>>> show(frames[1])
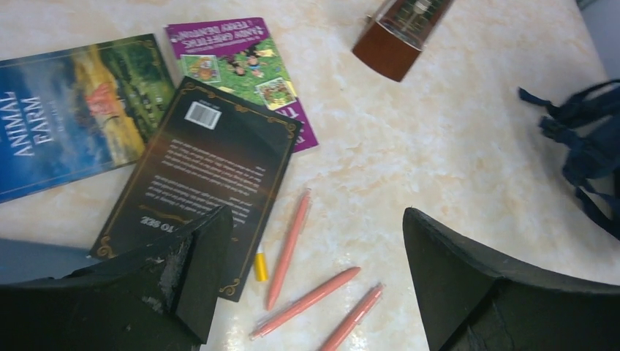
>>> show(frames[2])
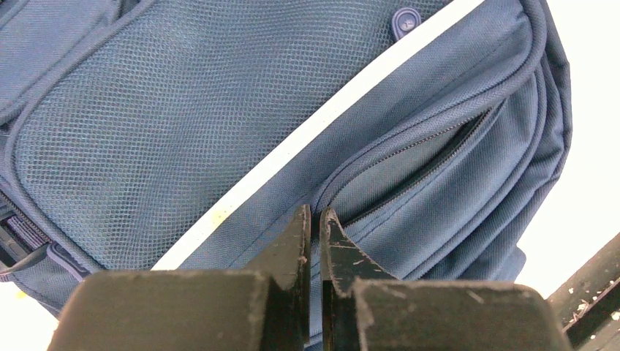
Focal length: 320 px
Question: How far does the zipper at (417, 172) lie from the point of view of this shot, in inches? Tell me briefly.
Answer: About 6.4 in.

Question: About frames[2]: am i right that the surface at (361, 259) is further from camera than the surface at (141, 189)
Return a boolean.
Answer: False

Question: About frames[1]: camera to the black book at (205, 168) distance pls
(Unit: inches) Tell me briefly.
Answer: I'd say 13.2 in.

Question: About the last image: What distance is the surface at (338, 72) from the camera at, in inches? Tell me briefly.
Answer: I'd say 5.4 in.

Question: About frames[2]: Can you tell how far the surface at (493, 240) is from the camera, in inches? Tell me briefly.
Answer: Maybe 7.5 in.

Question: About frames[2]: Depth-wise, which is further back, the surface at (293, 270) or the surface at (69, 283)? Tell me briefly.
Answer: The surface at (69, 283).

